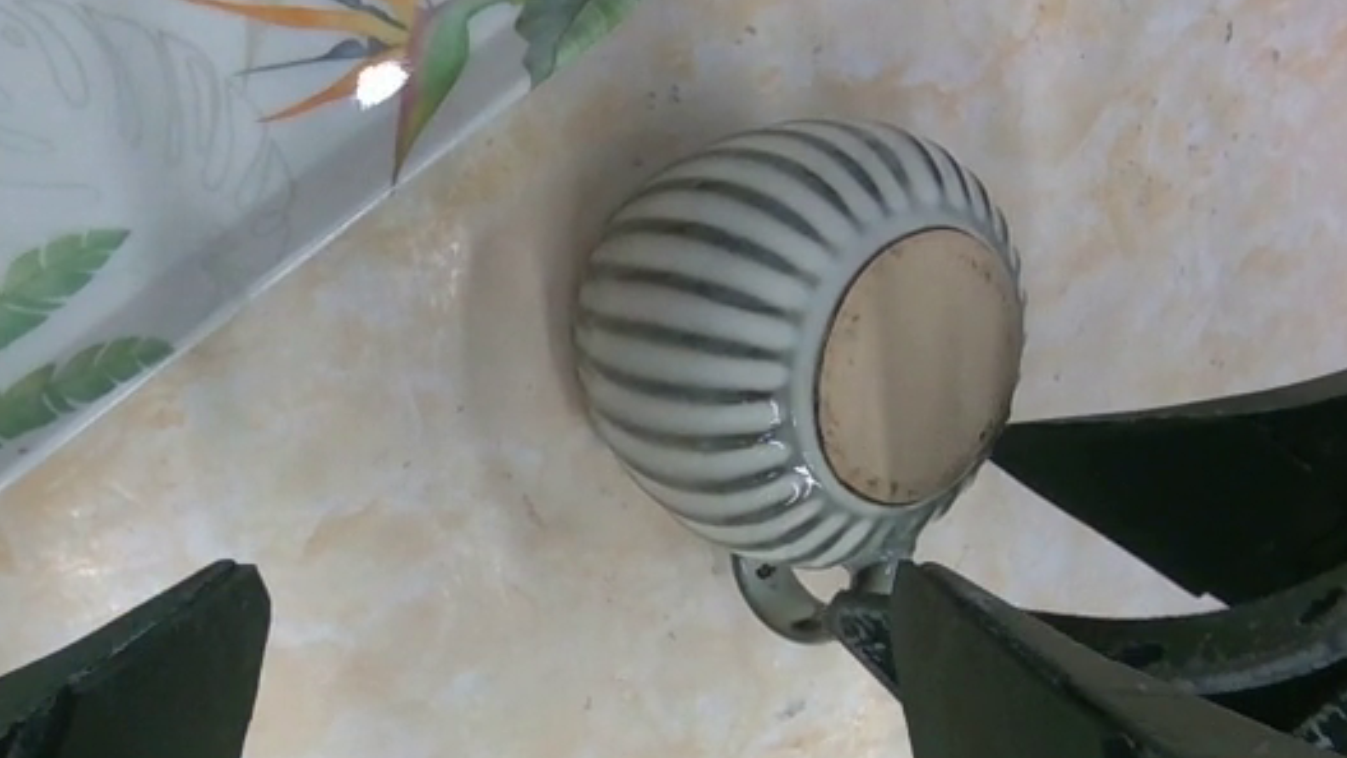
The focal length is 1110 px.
gripper aperture needed for the grey striped mug? Measure in mm. Number only.
96
